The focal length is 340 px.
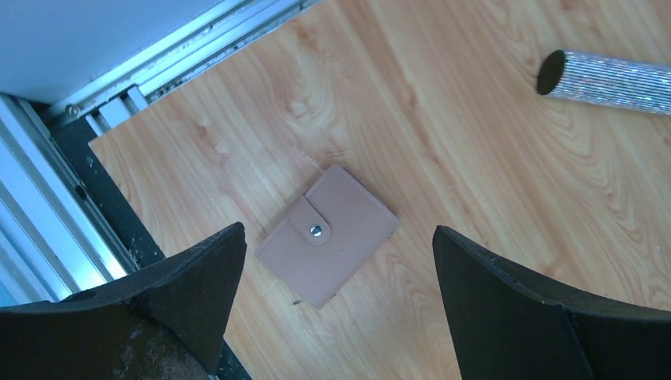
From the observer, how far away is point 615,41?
0.312 meters

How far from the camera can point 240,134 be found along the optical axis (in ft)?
0.970

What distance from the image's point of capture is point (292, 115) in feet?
0.976

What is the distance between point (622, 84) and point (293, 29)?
0.276 metres

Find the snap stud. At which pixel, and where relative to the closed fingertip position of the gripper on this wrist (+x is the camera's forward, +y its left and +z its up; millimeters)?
(316, 230), offset (137, 20, -14)

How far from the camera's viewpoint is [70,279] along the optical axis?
293 mm

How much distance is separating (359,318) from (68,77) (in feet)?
1.082

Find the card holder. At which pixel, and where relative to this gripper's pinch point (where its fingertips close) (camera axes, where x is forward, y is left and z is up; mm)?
(348, 253), offset (147, -7, -35)

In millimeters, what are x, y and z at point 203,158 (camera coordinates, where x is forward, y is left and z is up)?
(295, 119, 30)

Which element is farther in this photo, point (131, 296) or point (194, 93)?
point (194, 93)

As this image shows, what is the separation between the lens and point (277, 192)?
0.989 ft

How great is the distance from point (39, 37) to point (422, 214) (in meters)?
0.326

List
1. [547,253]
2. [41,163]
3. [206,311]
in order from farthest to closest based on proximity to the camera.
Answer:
[547,253]
[41,163]
[206,311]

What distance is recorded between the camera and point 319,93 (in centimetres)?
29.8

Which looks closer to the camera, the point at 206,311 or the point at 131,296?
the point at 131,296

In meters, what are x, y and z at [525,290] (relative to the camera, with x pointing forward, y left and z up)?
(0.082, -0.044, -0.023)

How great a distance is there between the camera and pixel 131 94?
299 millimetres

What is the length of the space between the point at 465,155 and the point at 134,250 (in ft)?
1.017

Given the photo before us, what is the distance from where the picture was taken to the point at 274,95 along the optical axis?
0.969 feet
